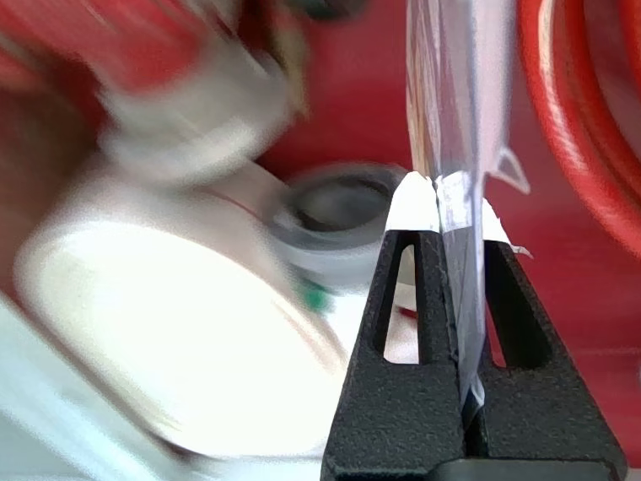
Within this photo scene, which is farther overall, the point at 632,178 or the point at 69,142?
the point at 69,142

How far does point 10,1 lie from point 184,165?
9.7cm

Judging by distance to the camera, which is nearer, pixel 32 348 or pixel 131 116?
pixel 131 116

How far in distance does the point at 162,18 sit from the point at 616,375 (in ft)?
1.526

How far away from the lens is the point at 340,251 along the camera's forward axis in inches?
12.99

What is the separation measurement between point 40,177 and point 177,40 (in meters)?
0.210

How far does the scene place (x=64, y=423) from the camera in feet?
1.397

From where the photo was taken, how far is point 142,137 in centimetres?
29.0

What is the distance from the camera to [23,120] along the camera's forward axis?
1.322 feet

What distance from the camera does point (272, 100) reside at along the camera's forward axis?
11.37 inches

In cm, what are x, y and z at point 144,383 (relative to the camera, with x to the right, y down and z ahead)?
(-13.0, 10.7, 43.6)

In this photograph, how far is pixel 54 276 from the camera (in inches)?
14.18

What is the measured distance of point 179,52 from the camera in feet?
0.832

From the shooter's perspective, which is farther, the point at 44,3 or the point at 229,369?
the point at 229,369

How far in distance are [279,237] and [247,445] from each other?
22.4 centimetres

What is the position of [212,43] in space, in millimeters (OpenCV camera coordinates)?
(-50, -92, 261)

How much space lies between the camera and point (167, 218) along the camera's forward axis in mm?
339
